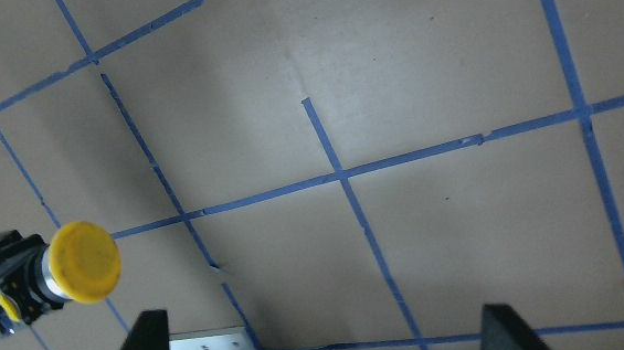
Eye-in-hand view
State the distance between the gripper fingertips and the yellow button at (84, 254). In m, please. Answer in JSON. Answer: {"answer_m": 0.237}
